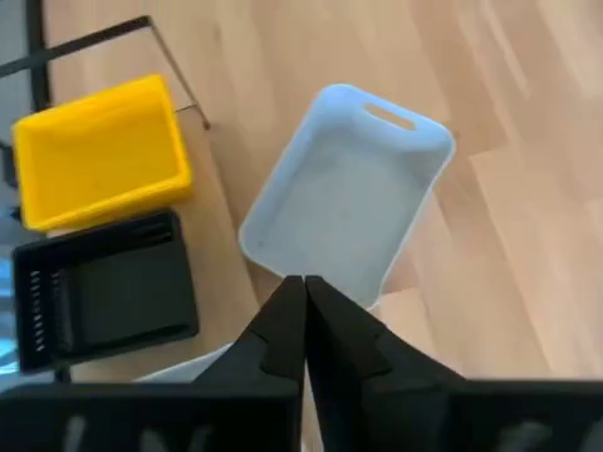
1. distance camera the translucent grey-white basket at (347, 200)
I'd say 17.8 inches.
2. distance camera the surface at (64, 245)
I'd say 14.2 inches.
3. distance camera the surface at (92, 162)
I'd say 16.5 inches.
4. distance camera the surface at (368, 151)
I'd say 18.1 inches.
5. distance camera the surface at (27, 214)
I'd say 13.5 inches.
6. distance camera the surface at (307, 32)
I'd say 19.9 inches.
